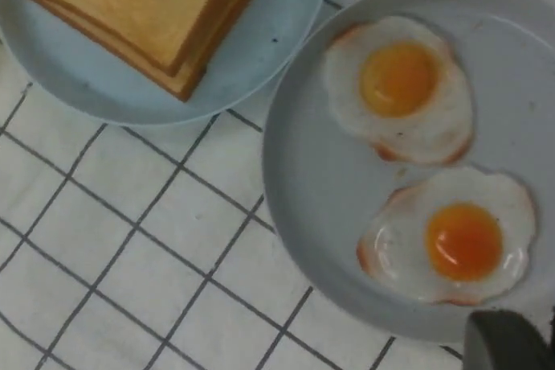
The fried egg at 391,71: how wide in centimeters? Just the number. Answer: 7
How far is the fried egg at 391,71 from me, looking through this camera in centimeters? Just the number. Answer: 38
